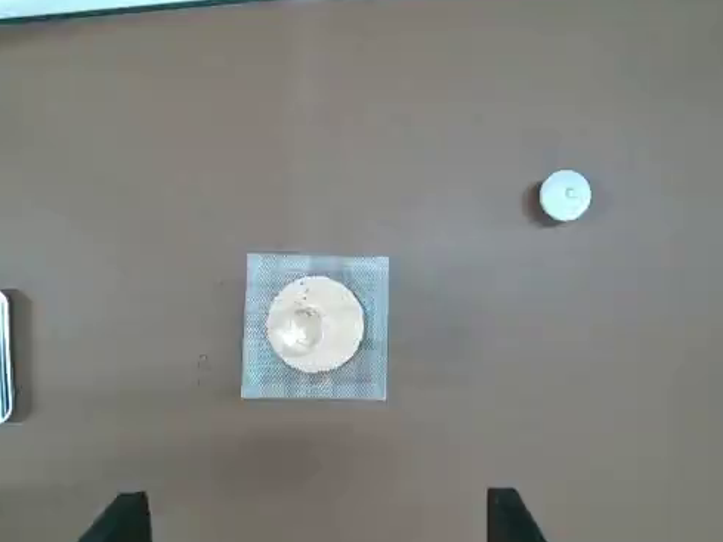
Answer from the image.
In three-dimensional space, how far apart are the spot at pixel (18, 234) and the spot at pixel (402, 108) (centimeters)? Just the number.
44.9
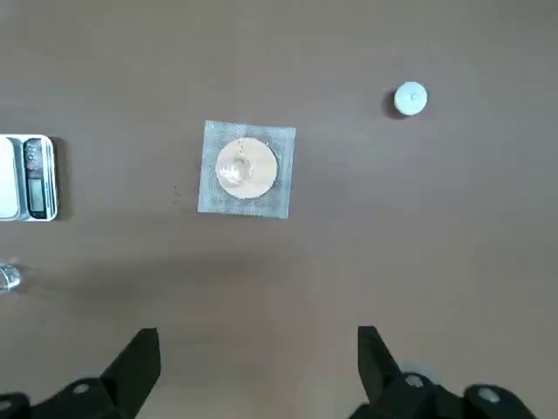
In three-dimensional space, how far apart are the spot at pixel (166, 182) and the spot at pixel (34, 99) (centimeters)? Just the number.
26.8
